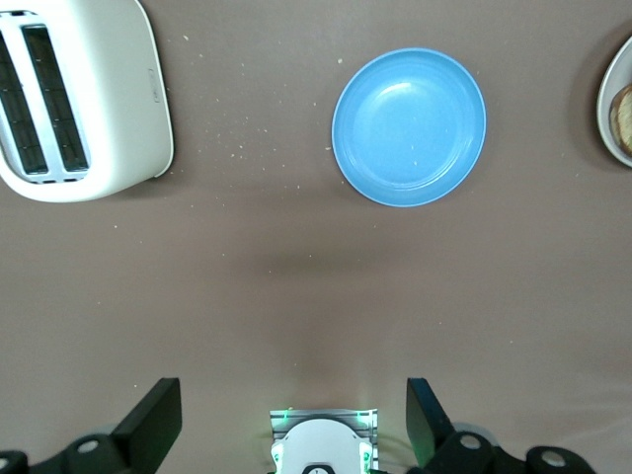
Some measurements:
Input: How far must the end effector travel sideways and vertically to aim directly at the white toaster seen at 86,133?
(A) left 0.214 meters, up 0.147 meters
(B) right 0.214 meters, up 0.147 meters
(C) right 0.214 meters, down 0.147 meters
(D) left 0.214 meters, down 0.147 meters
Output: A
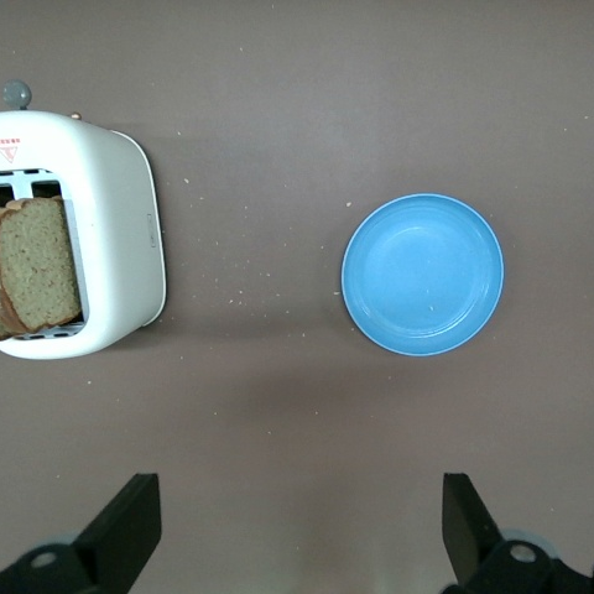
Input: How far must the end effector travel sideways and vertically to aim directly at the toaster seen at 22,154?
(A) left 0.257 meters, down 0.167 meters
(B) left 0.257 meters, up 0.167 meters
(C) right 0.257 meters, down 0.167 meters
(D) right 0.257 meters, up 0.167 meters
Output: B
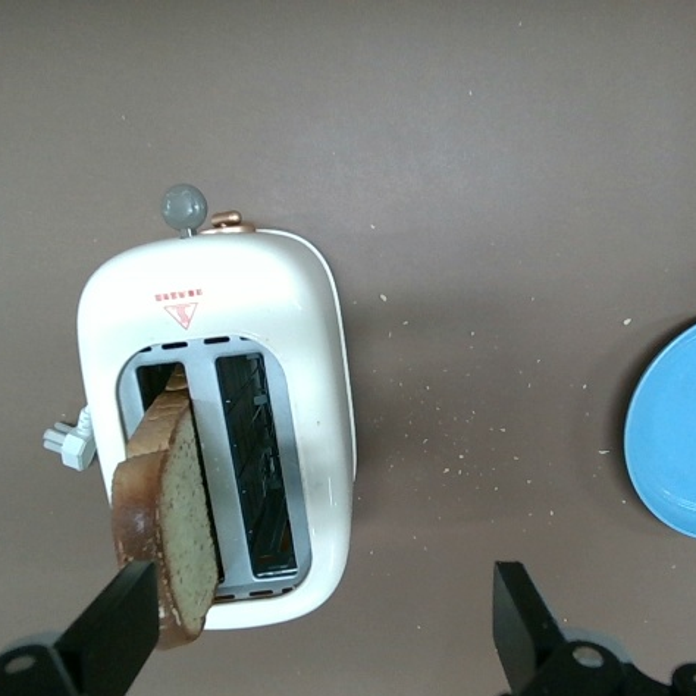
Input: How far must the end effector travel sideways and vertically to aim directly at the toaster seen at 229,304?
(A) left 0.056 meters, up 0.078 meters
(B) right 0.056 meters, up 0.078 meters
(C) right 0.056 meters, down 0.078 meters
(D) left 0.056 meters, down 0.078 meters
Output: A
